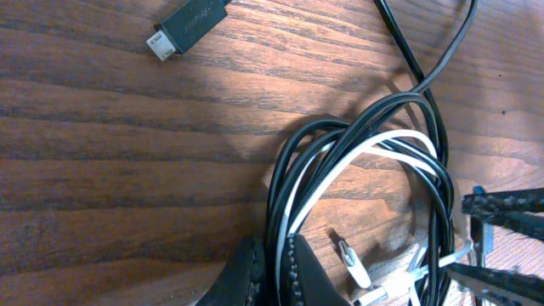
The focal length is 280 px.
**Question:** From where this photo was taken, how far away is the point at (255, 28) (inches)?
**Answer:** 4.1in

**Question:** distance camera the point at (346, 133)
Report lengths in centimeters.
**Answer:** 10.6cm

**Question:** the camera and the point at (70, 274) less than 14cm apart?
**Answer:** yes

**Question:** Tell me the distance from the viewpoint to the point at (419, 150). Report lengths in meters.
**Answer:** 0.128m

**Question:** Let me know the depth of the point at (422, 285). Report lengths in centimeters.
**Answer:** 13.2cm

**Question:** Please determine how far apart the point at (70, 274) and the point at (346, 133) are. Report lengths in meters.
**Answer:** 0.097m

